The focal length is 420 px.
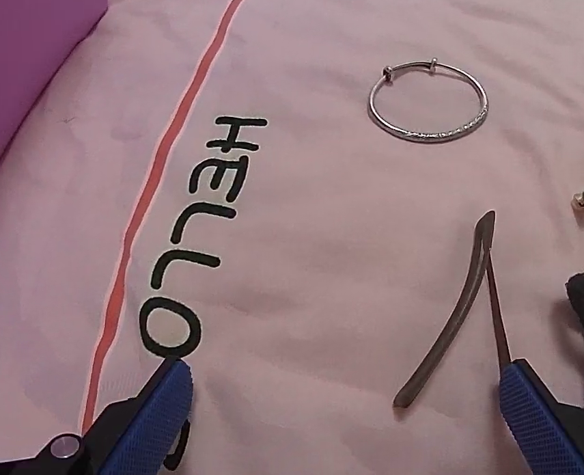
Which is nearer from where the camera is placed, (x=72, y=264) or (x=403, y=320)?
(x=403, y=320)

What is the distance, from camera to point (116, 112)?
0.182 metres

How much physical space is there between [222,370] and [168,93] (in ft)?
0.422

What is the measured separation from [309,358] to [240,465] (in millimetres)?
39

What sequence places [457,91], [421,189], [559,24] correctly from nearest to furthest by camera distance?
[421,189] → [457,91] → [559,24]

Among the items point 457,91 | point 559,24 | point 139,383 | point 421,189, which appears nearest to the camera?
point 139,383

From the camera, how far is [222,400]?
120mm

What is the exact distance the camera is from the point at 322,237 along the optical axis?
142mm

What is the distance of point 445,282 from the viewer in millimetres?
129

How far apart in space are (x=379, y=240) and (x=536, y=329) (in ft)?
0.201

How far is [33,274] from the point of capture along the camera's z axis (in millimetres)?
146

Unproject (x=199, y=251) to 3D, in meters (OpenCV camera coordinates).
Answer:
(-0.032, 0.005, 0.145)

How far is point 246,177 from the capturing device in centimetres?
15.7

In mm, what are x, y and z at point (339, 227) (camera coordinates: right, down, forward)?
(16, -4, 143)

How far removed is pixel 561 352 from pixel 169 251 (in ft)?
0.456

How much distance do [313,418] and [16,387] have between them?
11.2cm

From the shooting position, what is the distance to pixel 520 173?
0.477 feet

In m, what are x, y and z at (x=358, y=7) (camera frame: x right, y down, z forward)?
(0.033, -0.124, 0.199)

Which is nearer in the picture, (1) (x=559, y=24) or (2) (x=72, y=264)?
(2) (x=72, y=264)

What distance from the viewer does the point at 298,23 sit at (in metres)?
0.197

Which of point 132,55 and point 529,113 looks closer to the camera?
point 529,113

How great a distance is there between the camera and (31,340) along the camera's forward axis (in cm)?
13.4

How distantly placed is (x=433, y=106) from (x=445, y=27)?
0.062m
